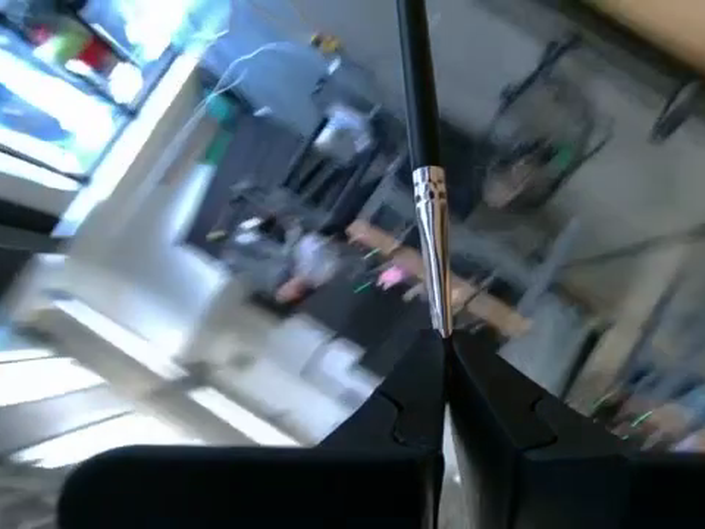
What's the distance from my viewpoint to the spot at pixel column 661, row 47?
[A] 0.5 ft [B] 1.1 ft [C] 0.8 ft
[B] 1.1 ft

Estimate the real-world distance between the thin black-handled brush located at column 423, row 163 and the spot at pixel column 528, row 284.
[A] 16.8 ft [B] 49.7 ft [C] 28.9 ft [D] 9.8 ft
[D] 9.8 ft

Which would the camera see as farther away: the spot at pixel column 528, row 284 or the thin black-handled brush located at column 423, row 163?
[A] the thin black-handled brush located at column 423, row 163 [B] the spot at pixel column 528, row 284
[B] the spot at pixel column 528, row 284

Camera distance of the spot at pixel column 660, row 171?
[A] 3.4 ft [B] 6.4 ft [C] 12.1 ft
[B] 6.4 ft

Please compare the spot at pixel column 216, row 284 and the spot at pixel column 307, row 188 and say which is nearer to the camera.
[A] the spot at pixel column 307, row 188 [B] the spot at pixel column 216, row 284
[A] the spot at pixel column 307, row 188

Guess how far the spot at pixel column 9, row 284 is from the lens.
[A] 13.9 ft [B] 22.2 ft
[A] 13.9 ft

Need depth of the spot at pixel column 241, row 49 from the camera.
[A] 24.4 ft [B] 5.8 ft [C] 50.3 ft [D] 11.9 ft
[D] 11.9 ft

